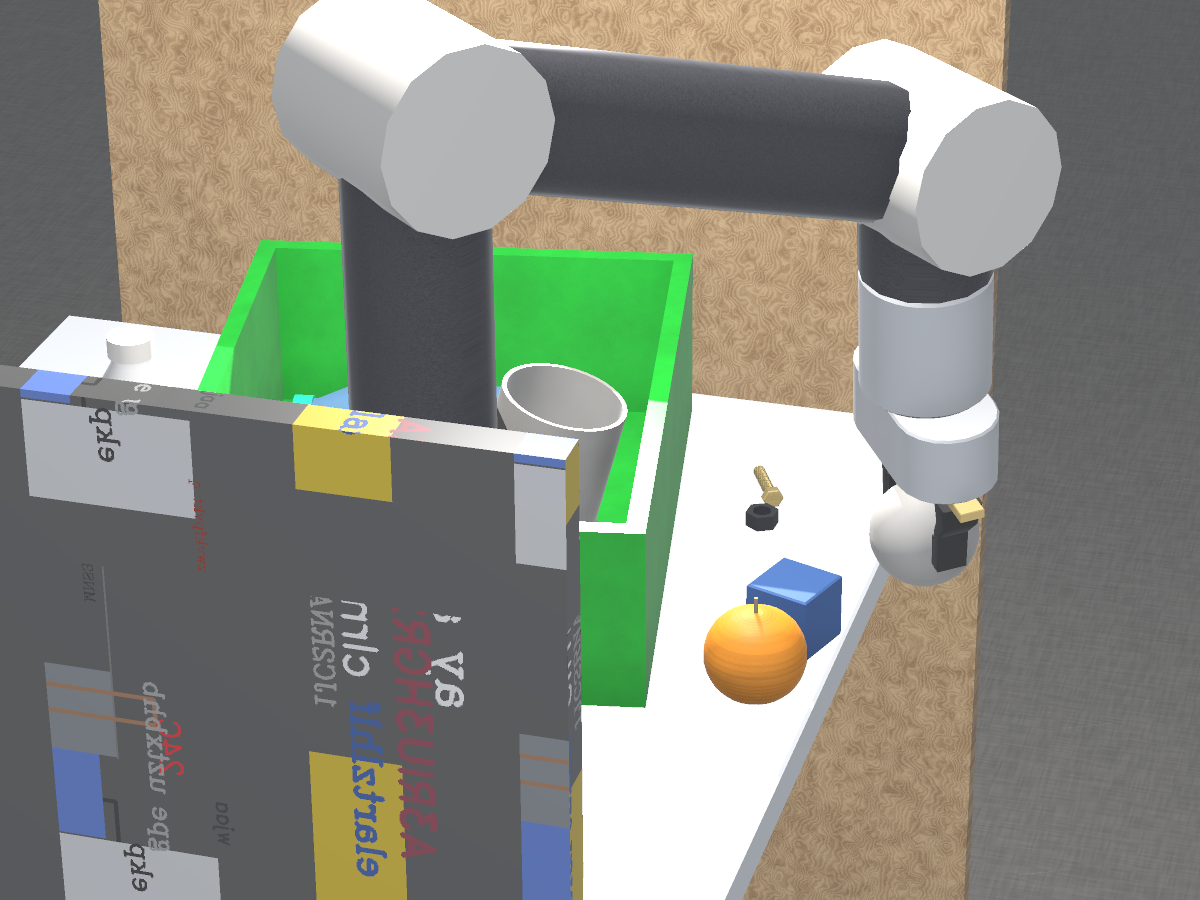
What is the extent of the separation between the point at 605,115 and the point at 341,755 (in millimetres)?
358

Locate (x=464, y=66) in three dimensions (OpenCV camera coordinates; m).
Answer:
(-0.064, -0.182, 1.742)

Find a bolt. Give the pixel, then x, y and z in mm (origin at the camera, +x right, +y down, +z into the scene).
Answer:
(767, 487), at (112, 25, 2454)

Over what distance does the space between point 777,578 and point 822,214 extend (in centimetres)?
40.7

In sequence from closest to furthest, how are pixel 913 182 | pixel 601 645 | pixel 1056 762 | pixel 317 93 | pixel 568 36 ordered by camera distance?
pixel 317 93, pixel 913 182, pixel 601 645, pixel 568 36, pixel 1056 762

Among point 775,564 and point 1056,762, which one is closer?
point 775,564

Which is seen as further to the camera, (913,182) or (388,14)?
(913,182)

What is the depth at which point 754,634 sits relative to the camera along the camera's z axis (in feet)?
7.205

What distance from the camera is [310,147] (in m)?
1.803

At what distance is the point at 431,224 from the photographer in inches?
69.56

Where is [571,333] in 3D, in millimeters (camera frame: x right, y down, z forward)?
(-20, -81, 2545)

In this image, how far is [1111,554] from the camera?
11.996 feet

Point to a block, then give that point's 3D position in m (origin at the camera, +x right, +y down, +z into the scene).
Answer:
(802, 599), at (0.124, 0.092, 2.254)

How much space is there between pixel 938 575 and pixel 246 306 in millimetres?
580

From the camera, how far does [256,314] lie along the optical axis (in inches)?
97.35

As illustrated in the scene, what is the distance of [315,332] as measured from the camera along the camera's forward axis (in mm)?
2564

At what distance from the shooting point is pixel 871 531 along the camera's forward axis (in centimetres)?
211.2

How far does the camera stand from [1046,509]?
3741mm

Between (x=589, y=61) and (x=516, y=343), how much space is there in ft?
2.420
